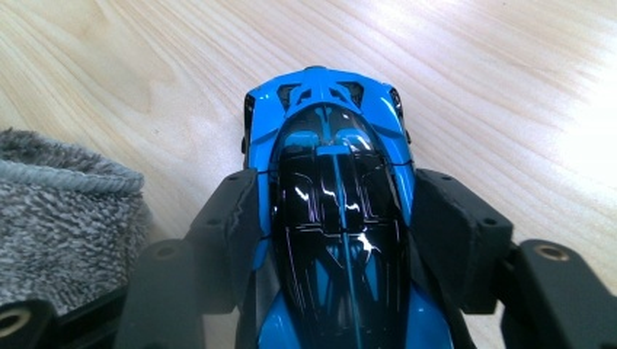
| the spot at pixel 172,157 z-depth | 15 cm |
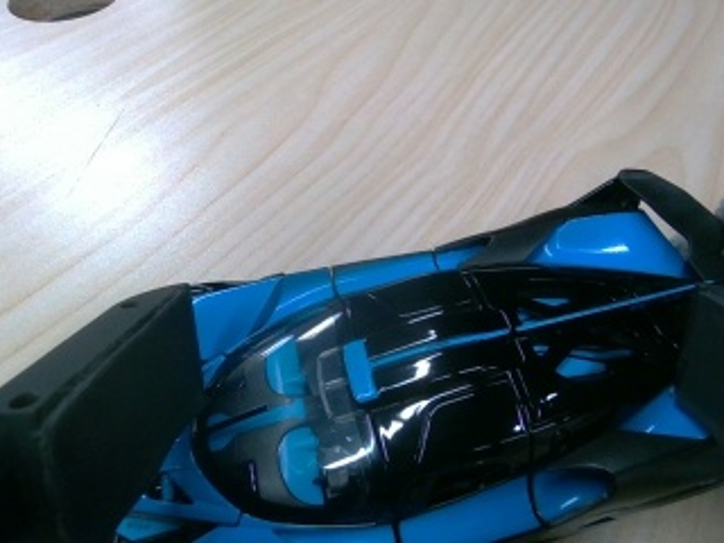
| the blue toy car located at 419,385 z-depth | 9 cm |
